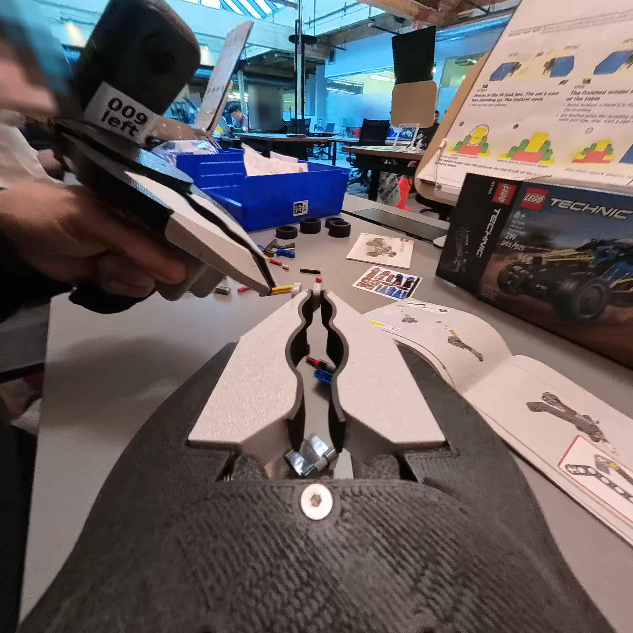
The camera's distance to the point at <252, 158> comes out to 26.3 inches.
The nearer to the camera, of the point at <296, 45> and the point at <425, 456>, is the point at <425, 456>.
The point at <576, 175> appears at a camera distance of 13.0 inches.
